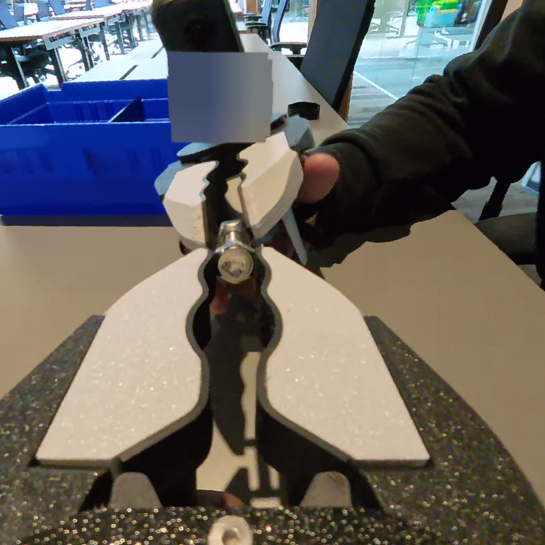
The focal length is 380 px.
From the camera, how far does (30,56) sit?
371.0 cm

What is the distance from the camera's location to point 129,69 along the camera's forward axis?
139.2cm

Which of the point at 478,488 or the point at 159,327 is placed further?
the point at 159,327

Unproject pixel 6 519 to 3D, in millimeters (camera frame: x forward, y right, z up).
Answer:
(50, -39, -36)

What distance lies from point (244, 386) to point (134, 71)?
57.63 inches

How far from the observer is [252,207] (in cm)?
14.9

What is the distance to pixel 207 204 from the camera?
0.16 meters

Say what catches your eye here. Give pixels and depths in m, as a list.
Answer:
- silver bolt (235, 265): 0.127 m
- blue bin (58, 153): 0.360 m
- dark sleeve (465, 139): 0.396 m
- hex nut (234, 232): 0.136 m

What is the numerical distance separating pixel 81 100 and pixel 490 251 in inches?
21.50

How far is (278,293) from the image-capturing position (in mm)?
106

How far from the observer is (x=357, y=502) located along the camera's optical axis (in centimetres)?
6.3

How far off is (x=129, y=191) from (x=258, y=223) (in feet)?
0.97

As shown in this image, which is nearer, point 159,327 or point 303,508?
point 303,508

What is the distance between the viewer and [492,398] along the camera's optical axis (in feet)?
0.76

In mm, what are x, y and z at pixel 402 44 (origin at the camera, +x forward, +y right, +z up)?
(4117, 1285, 2329)

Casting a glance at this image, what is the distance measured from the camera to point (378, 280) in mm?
323

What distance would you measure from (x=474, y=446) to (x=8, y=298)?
0.34 metres
